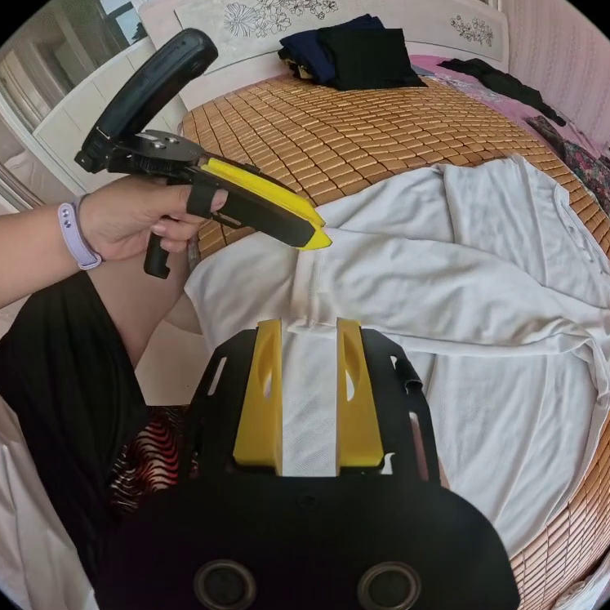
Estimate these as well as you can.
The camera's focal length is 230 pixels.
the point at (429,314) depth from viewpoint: 0.199 m
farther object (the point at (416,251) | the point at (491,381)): the point at (416,251)
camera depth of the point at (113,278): 0.228 m
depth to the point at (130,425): 0.226 m
